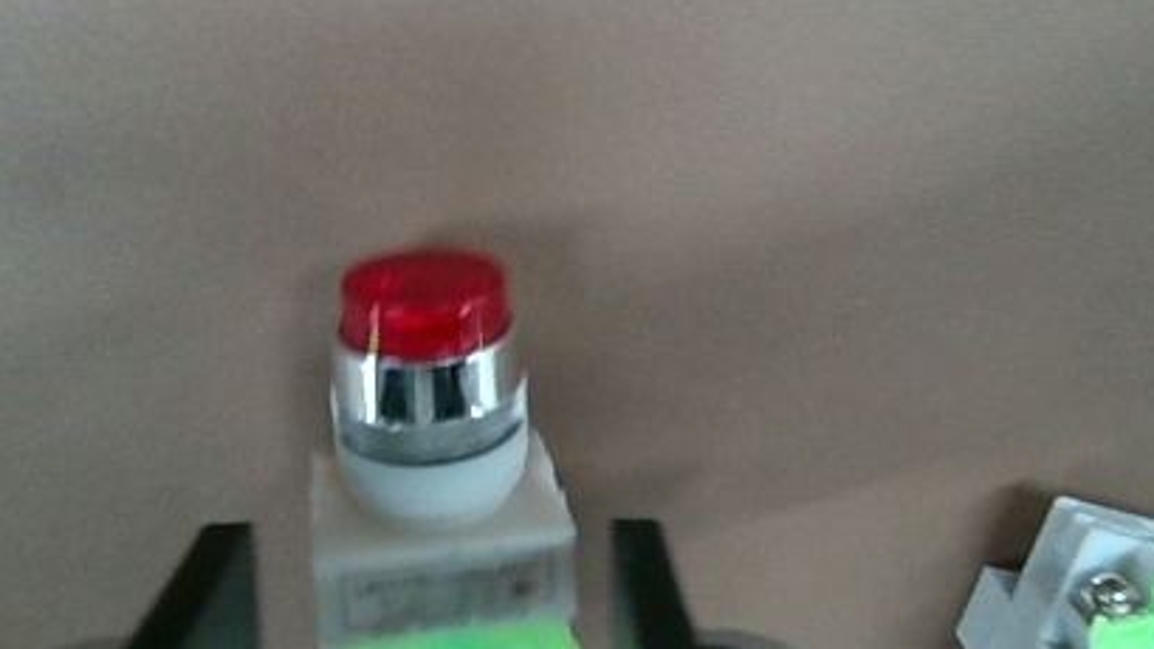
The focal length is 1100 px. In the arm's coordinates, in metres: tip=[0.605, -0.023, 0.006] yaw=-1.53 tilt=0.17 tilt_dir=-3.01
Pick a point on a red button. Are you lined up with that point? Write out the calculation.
Red button: pixel (416, 306)
Spot straight below the gripper: (433, 578)
Gap right in the picture ≈ 0.000 m
Gap up in the picture ≈ 0.046 m
Picture right, in the arm's axes = (cos(yaw), sin(yaw)) = (cos(-1.53), sin(-1.53)) = (0.041, -0.999)
Picture up, in the arm's axes = (-sin(yaw), cos(yaw)) = (0.999, 0.041)
Move = gap right * picture right + gap up * picture up = 0.000 * (0.041, -0.999) + 0.046 * (0.999, 0.041) = (0.046, 0.002) m
New position = tip + move = (0.605, -0.023) + (0.046, 0.002) = (0.651, -0.021) m
Length of the move = sqrt(0.046^2 + 0.002^2) = 0.046 m
Lined up (within 0.02 m)? 0.046 >= 0.02, so no
